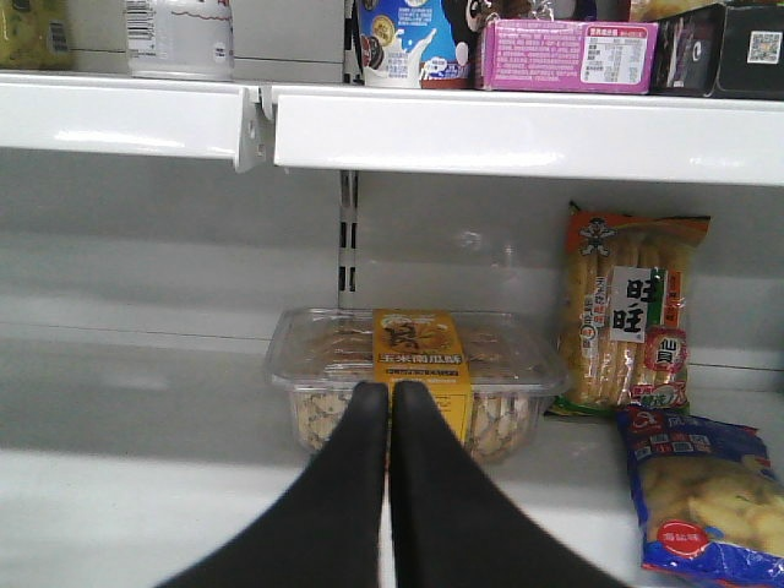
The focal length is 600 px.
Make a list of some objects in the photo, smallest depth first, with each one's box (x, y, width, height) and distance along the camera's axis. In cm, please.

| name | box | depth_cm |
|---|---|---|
| black box | [650, 4, 134, 95] | 25.6 |
| white canister | [125, 0, 109, 81] | 28.7 |
| pink box | [475, 20, 183, 74] | 31.3 |
| blue white canister | [356, 0, 124, 88] | 35.0 |
| blue yellow snack bag | [616, 407, 168, 181] | 41.8 |
| clear plastic food container | [266, 309, 301, 153] | 49.7 |
| orange snack package | [552, 211, 157, 203] | 57.5 |

